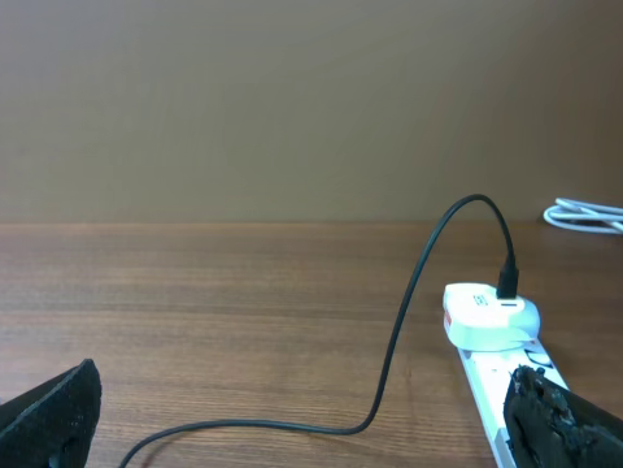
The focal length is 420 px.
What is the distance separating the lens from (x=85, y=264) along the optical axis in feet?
1.739

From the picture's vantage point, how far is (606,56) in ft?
1.705

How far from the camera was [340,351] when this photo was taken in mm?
375

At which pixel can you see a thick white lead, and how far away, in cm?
(619,224), 56.6 cm

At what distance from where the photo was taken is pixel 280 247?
56.2 centimetres

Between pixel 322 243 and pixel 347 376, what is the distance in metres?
0.244

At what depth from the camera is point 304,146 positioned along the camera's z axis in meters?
0.588

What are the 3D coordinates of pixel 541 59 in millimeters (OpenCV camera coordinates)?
(286, -217, 524)

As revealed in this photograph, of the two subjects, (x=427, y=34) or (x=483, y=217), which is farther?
(x=483, y=217)

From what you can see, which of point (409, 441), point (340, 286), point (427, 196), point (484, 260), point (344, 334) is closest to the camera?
point (409, 441)

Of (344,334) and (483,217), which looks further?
(483,217)

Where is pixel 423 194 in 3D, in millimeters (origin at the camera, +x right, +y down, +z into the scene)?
(162, -57, 613)

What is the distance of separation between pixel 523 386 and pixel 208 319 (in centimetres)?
36.8

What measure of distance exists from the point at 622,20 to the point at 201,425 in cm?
62.9

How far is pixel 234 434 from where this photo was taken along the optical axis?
11.74 inches

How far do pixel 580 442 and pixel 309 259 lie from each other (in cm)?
46.2

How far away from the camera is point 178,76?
0.552m

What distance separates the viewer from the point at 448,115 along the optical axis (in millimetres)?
560
